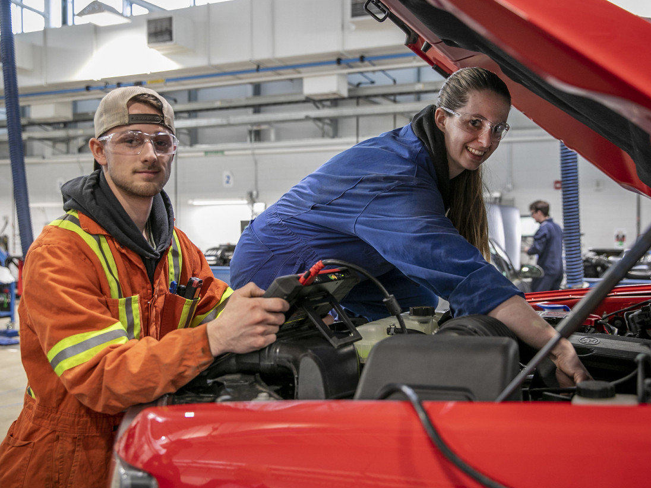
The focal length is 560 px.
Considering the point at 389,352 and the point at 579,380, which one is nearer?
the point at 389,352

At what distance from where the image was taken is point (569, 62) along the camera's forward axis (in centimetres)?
75

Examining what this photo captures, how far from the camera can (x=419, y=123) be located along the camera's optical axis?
5.35ft

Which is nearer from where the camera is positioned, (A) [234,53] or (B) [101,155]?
(B) [101,155]

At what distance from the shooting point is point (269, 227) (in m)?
1.86

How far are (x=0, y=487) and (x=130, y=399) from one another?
47cm

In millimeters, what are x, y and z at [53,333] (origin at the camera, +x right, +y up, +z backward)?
(-568, -187, -1185)

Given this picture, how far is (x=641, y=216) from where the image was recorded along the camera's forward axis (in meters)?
9.49

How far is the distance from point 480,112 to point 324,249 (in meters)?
0.60

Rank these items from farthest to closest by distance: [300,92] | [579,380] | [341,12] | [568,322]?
1. [300,92]
2. [341,12]
3. [579,380]
4. [568,322]

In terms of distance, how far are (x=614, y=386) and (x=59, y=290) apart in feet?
3.54

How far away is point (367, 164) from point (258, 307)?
62cm

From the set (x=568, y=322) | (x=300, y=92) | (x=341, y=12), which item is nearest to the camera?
(x=568, y=322)

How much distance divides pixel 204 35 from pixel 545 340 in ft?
23.9

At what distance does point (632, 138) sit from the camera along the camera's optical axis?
1.05 meters

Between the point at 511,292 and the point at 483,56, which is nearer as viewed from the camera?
the point at 511,292

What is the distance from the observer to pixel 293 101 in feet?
33.0

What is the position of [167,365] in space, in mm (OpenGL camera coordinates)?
(-314, -242, -1127)

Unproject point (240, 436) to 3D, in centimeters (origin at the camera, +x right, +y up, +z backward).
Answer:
(-12, -27, -80)

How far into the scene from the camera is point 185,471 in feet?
2.69

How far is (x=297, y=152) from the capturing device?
11333mm

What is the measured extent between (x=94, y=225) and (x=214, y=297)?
0.46 metres

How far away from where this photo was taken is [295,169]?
37.6 feet
